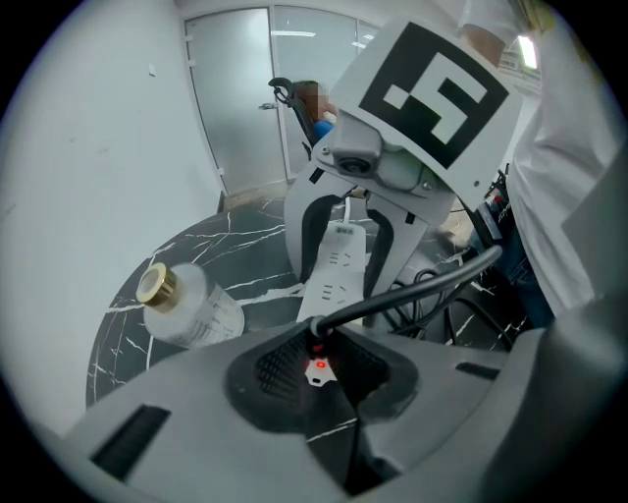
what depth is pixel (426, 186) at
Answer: Roughly 7.0 centimeters.
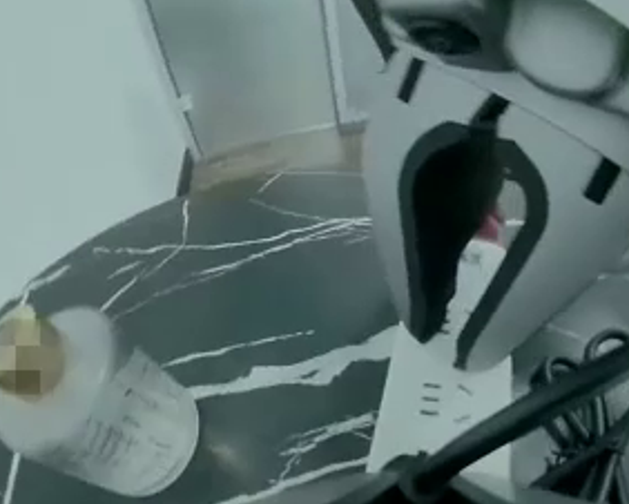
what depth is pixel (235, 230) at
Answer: Roughly 28.3 centimeters.
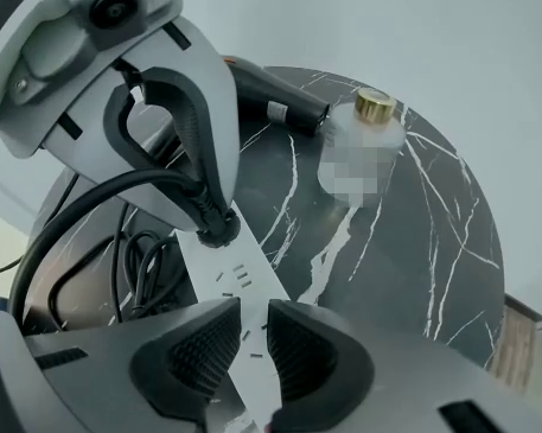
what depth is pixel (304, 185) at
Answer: Roughly 18.6 centimeters.
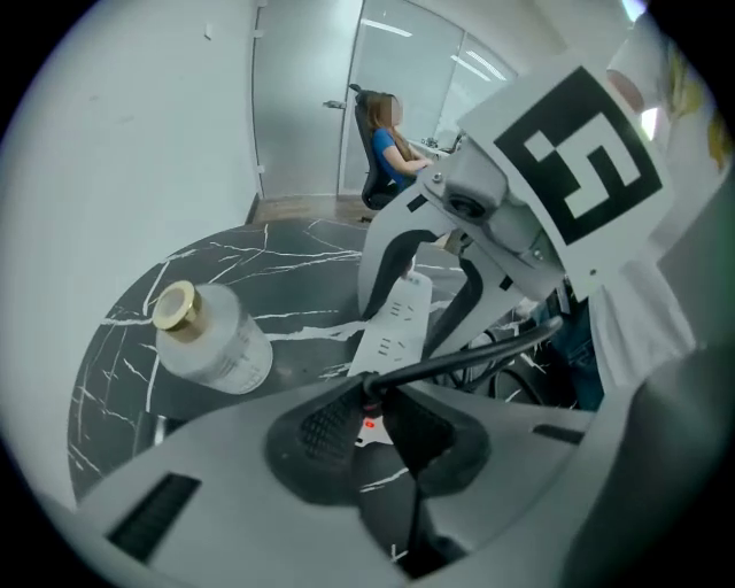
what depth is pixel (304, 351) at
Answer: Roughly 15.4 centimeters.
